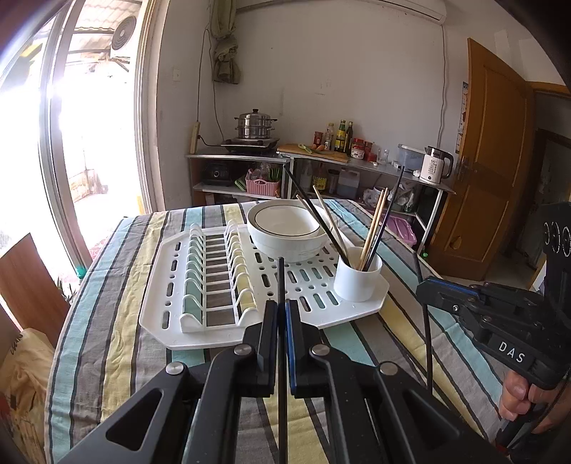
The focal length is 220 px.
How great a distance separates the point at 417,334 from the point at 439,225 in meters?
1.427

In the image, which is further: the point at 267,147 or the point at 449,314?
the point at 267,147

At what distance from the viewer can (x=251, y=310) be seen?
0.865 ft

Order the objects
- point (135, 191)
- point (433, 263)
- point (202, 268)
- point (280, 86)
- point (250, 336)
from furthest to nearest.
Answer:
point (433, 263) → point (280, 86) → point (135, 191) → point (202, 268) → point (250, 336)

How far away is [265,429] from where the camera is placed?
0.171m

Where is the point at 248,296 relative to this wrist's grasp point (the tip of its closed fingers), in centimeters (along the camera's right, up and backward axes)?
(-4.7, -2.9, -16.5)

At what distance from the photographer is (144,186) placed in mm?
1176

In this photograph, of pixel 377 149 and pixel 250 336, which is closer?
pixel 250 336

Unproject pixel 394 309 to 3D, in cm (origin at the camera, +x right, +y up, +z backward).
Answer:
(18.7, -10.0, -32.6)

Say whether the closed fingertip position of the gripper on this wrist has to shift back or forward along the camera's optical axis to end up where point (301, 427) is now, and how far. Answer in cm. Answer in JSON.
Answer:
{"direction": "forward", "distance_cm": 4.5}

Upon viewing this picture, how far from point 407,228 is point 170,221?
153.1 centimetres

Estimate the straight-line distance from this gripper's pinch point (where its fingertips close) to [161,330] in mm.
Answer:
211

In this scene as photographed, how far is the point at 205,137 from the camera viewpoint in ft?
4.795

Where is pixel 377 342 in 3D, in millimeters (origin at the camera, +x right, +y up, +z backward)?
(134, -132, -271)

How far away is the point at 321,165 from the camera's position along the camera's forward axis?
1509mm

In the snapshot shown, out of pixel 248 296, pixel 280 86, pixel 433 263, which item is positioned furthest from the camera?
pixel 433 263

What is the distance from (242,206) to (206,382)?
562 millimetres

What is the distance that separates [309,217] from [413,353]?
0.301 m

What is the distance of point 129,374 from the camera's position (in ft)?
0.631

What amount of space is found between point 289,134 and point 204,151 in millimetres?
676

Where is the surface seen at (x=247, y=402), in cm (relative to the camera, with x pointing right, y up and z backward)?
(-3.9, -16.7, -19.7)

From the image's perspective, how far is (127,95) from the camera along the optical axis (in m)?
0.834

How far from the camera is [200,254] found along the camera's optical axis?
0.382 m

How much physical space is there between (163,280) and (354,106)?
169.6 centimetres

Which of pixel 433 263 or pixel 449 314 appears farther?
pixel 433 263

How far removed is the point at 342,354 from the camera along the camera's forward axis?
2.98 inches

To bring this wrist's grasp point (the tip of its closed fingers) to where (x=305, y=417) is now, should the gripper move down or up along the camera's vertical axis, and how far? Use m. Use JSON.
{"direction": "down", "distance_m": 0.146}
